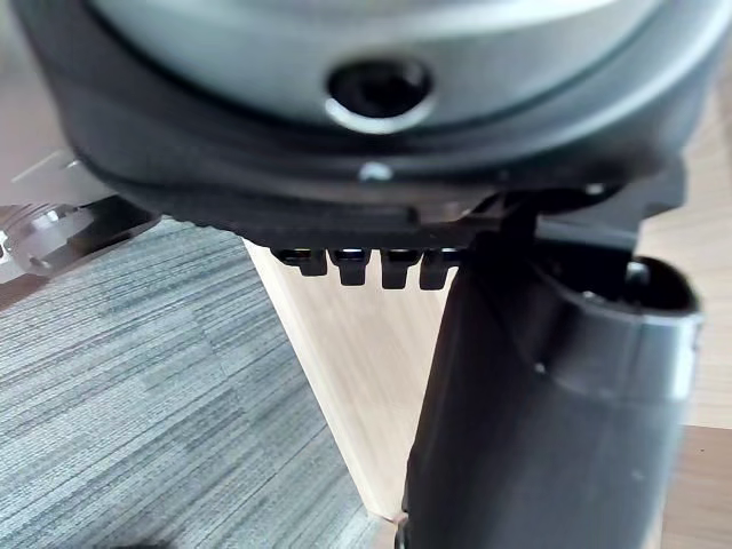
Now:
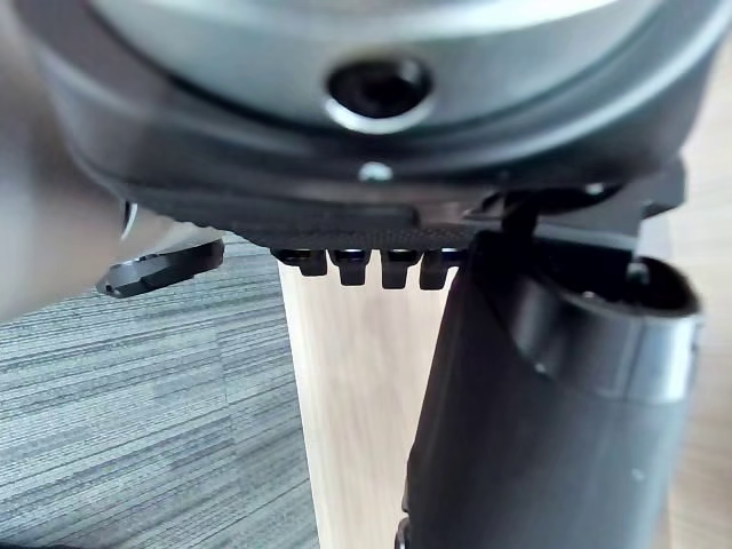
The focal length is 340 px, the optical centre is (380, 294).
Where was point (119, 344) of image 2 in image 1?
[90, 346]
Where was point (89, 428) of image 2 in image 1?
[88, 435]
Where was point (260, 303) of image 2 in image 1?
[229, 271]
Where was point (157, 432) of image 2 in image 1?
[162, 421]
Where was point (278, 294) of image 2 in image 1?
[246, 258]
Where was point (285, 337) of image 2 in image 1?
[266, 301]
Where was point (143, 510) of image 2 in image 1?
[172, 496]
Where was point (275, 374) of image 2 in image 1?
[266, 338]
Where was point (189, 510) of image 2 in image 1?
[218, 483]
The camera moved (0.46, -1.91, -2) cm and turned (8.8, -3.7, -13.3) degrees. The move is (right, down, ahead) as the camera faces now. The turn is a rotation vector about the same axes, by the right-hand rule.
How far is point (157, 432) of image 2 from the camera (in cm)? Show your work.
In image 1: (162, 421)
Lens distortion: small
Corrected for the turn = (162, 421) rotated by (-8.8, 3.7, 13.3) degrees = (151, 423)
Shift in y = 423 − 432 = -9 px, too small to triangulate
Depth by eye ≈ 46.8 cm
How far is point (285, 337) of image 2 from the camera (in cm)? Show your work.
In image 1: (266, 301)
Lens distortion: small
Corrected for the turn = (266, 301) rotated by (-8.8, 3.7, 13.3) degrees = (284, 329)
Shift in y = 329 − 337 = -8 px, too small to triangulate
Depth by eye ≈ 59.1 cm
